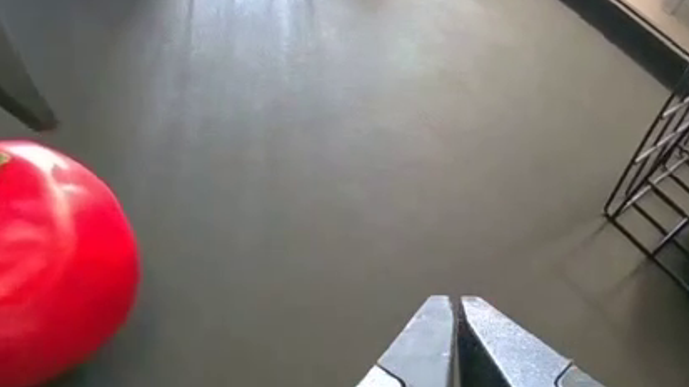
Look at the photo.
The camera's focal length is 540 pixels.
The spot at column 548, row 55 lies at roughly 38.5 cm from the camera.
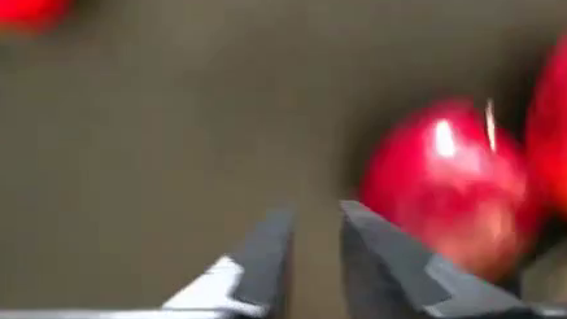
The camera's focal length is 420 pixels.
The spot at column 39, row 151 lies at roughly 22.8 cm from the camera.
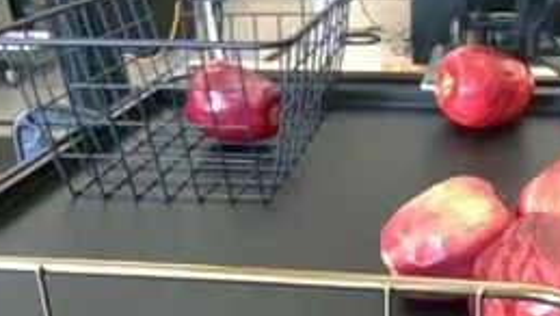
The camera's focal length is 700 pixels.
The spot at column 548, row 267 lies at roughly 28.9 cm from the camera.
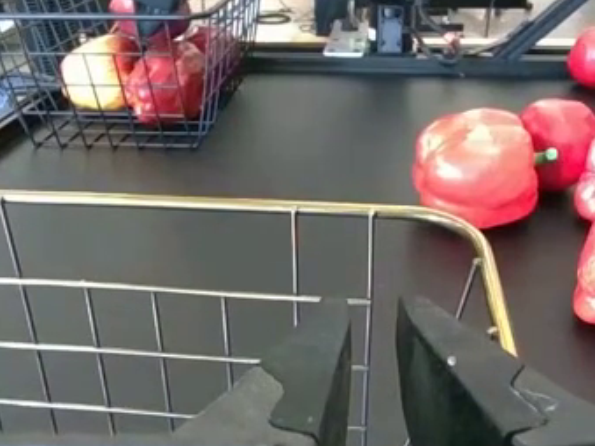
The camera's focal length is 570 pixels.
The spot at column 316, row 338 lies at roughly 8.4 cm from the camera.
